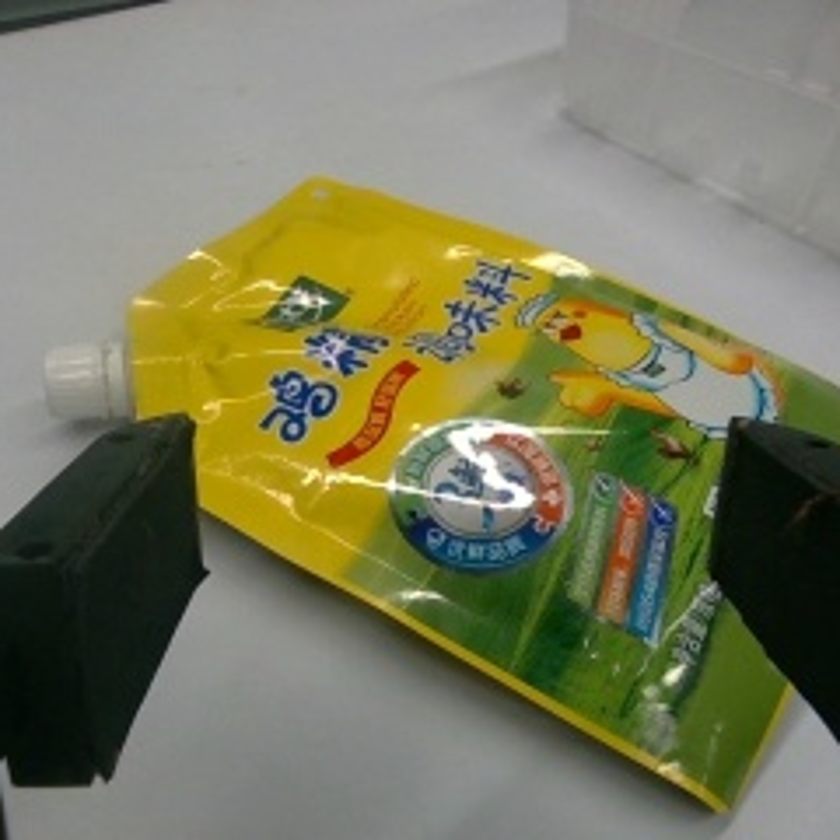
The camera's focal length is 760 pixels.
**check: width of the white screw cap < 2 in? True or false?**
true

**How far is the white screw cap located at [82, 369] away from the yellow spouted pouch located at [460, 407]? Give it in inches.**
about 4 in

